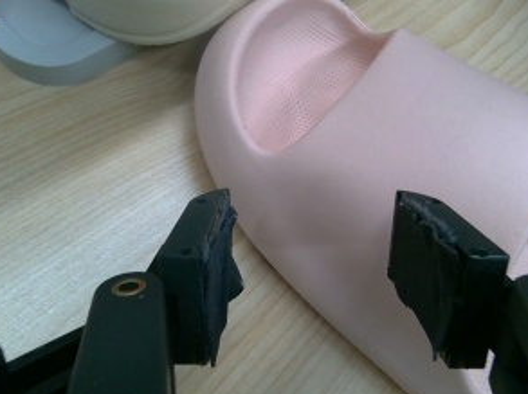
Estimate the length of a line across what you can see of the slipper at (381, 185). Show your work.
Physical size: about 10.6 cm
Edges: (319, 309), (448, 54)
Apparent size = sqrt((448 - 319)^2 + (309 - 54)^2) = 286 px
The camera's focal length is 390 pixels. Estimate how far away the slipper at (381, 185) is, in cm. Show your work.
Depth = focal length * physical size / apparent size = 390 * 10.6 / 286 = 14.5 cm
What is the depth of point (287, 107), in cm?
16.8
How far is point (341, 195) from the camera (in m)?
0.13
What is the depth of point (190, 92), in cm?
17.9
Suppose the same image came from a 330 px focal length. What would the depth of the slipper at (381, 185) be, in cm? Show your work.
Depth = focal length * physical size / apparent size = 330 * 10.6 / 286 = 12.2 cm
